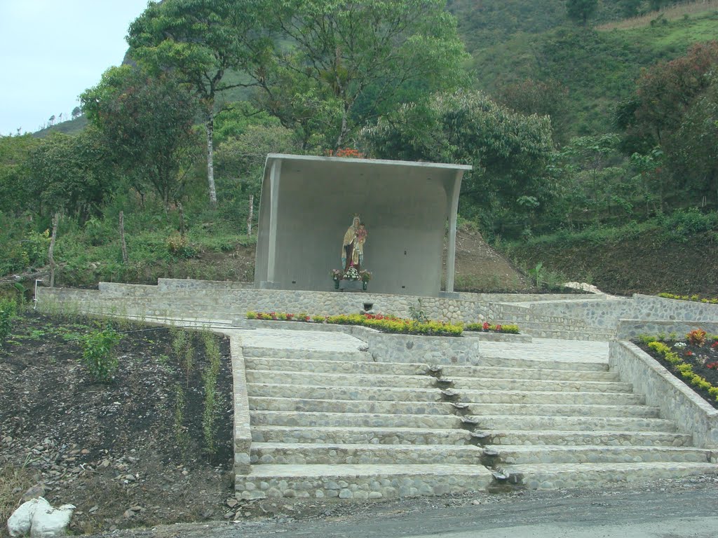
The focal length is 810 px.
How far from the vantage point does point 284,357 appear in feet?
40.3

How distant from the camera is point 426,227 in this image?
22.4m

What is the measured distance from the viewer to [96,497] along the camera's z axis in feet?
27.3

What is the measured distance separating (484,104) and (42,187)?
17349 millimetres

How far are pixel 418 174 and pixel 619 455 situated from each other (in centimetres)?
1167

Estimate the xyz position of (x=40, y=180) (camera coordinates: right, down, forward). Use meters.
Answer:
(-11.38, -3.17, 29.09)

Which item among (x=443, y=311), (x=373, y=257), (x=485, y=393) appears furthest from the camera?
(x=373, y=257)

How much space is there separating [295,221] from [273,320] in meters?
6.08

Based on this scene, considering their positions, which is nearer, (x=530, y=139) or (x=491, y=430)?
(x=491, y=430)

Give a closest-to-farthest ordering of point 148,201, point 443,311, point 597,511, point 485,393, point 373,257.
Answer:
1. point 597,511
2. point 485,393
3. point 443,311
4. point 373,257
5. point 148,201

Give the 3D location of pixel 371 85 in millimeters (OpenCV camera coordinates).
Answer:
(654, -9241, 41062)

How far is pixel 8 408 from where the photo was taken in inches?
379

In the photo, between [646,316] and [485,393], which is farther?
[646,316]

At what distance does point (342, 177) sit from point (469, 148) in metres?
12.6

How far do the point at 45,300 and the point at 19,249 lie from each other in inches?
318

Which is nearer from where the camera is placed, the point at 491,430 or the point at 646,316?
the point at 491,430

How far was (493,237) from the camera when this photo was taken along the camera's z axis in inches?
1340

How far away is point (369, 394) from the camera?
11.0 m

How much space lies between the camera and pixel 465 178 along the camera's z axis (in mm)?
33031

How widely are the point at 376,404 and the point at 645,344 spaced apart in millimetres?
5083

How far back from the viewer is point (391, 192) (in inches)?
861

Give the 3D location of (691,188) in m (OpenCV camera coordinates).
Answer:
(12.38, -2.99, 30.33)

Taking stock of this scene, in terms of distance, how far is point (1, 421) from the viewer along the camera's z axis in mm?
9367
